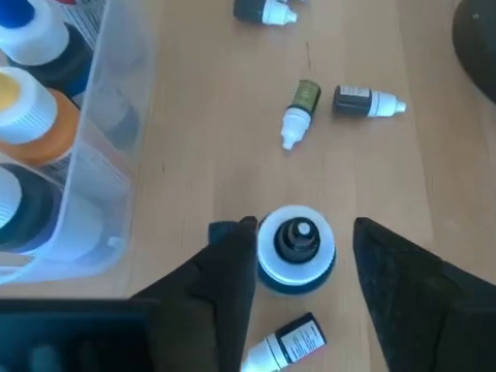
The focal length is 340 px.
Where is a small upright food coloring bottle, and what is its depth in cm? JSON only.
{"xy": [296, 248], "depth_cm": 10.9}
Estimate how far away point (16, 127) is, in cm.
12.8
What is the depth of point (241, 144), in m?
0.230
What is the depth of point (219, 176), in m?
0.222
